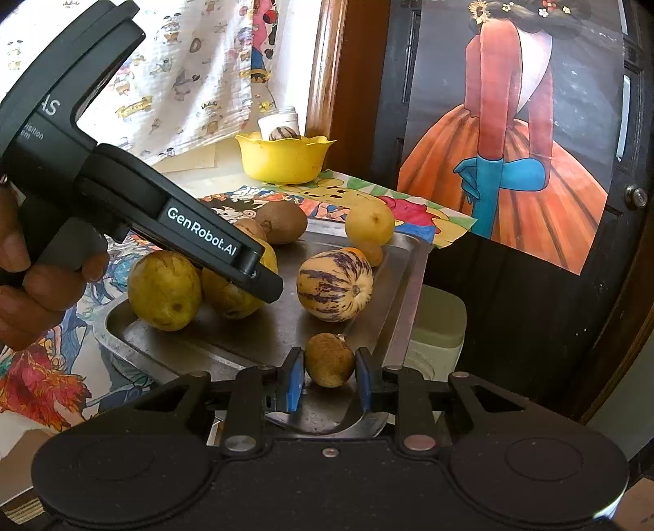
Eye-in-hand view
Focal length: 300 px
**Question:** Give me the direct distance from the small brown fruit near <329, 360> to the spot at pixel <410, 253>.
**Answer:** Around 22.4 cm.

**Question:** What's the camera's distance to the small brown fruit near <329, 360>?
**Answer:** Around 13.2 cm.

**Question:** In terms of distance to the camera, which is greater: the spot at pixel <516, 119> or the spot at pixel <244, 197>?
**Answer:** The spot at pixel <516, 119>.

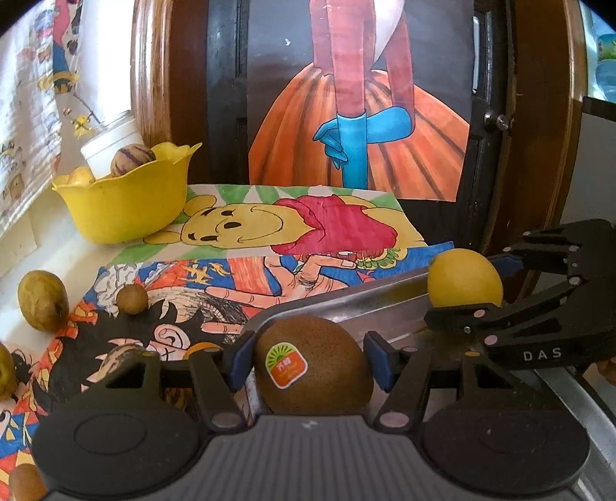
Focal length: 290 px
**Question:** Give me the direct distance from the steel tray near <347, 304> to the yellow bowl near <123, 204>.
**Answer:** Around 25.5 cm.

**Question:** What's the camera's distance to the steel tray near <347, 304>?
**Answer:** Around 21.2 cm.

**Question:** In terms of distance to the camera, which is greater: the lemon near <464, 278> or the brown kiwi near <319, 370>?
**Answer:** The lemon.

